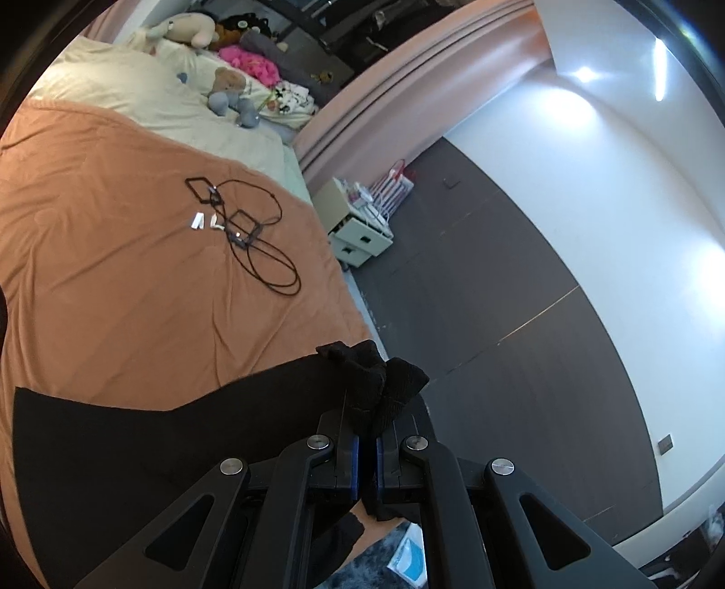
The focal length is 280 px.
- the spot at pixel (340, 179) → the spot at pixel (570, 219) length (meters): 1.34
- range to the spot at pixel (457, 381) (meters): 1.36
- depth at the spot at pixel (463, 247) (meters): 1.44
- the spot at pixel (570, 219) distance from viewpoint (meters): 1.13
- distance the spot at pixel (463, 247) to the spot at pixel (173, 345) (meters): 1.42
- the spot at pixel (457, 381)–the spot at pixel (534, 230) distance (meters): 0.89
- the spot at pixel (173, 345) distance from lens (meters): 0.36
